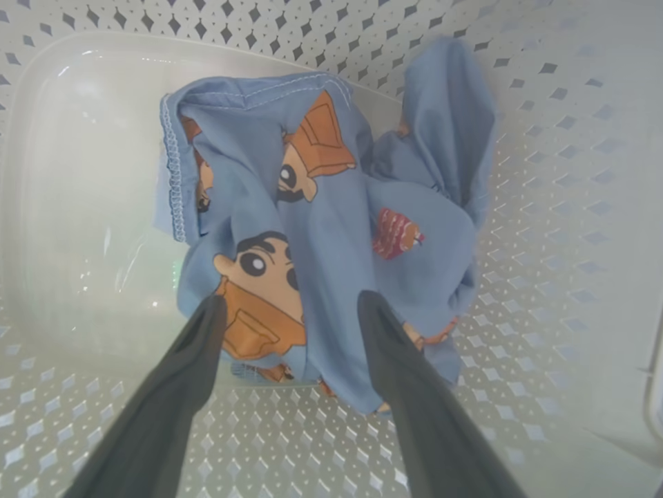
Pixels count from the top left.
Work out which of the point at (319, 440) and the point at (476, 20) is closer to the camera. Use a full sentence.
Of the point at (319, 440) and the point at (476, 20), the one in front from the camera's view is the point at (476, 20).
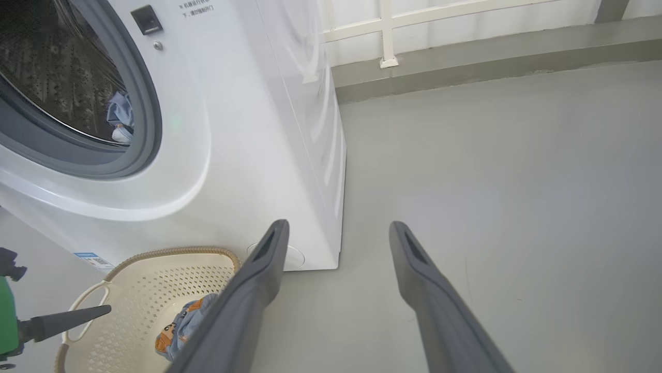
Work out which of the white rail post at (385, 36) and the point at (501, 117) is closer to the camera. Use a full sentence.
Of the white rail post at (385, 36) and the point at (501, 117), the one in front from the camera's view is the point at (501, 117).
